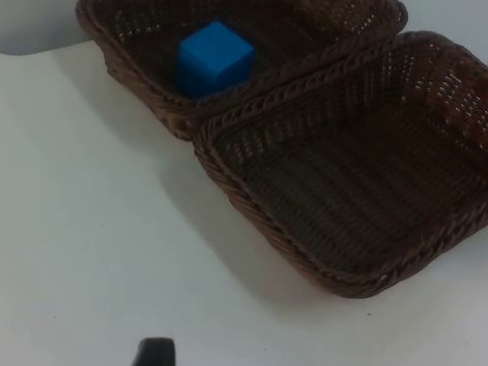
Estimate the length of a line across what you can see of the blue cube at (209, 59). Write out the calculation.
Actual span ≈ 7.0 cm
Endpoints: (177, 74), (247, 43)
Span in the image = sqrt((247 - 177)^2 + (74 - 43)^2) = 77 px
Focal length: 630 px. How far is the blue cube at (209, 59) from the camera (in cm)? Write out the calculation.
Distance from the camera = focal length * actual span / span in the image = 630 * 7.0 / 77 = 57.3 cm
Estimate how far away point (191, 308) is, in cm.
48.5
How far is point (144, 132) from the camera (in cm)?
60.4
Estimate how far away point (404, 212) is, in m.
0.538
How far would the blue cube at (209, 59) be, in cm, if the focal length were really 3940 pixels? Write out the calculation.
Distance from the camera = focal length * actual span / span in the image = 3940 * 7.0 / 77 = 358.2 cm
